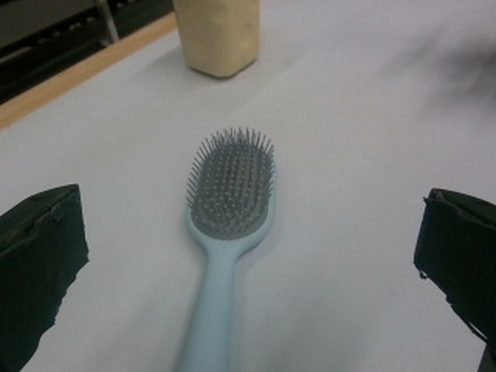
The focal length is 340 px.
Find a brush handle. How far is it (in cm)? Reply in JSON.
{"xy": [205, 357], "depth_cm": 19.0}
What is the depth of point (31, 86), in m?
1.71
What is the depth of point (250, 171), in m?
0.28
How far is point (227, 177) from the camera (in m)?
0.27
